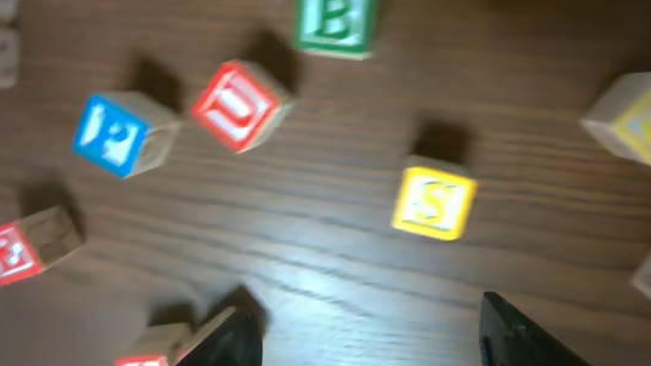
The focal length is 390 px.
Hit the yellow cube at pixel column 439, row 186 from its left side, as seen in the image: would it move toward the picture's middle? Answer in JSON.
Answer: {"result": "no"}
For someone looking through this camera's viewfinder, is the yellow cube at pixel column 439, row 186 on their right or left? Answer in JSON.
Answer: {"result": "right"}
